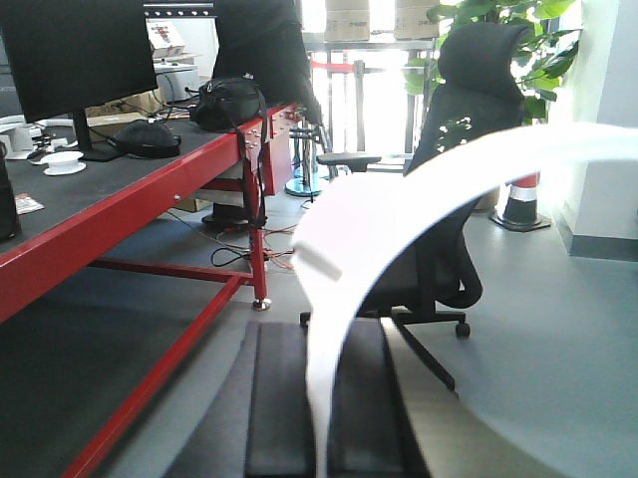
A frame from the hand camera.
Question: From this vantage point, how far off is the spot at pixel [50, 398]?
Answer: approx. 63.4 in

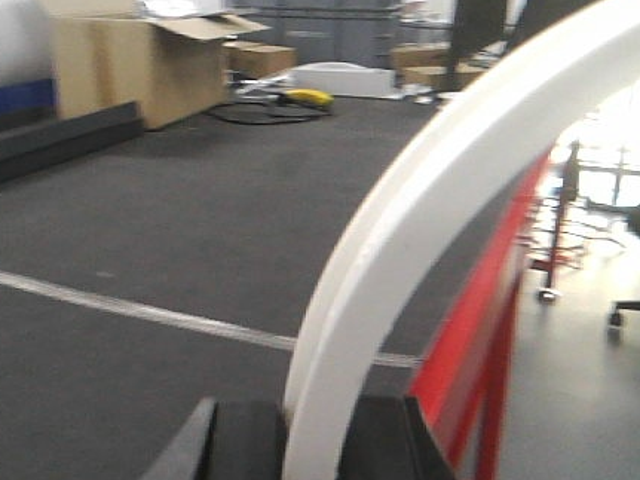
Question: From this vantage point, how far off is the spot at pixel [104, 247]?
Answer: approx. 37.1 in

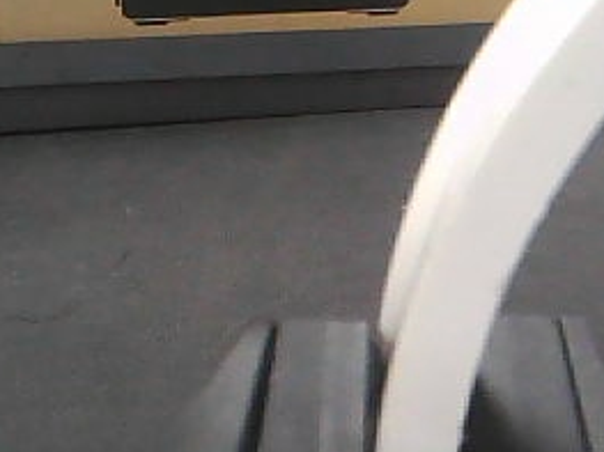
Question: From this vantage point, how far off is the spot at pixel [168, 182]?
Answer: approx. 33.6 in

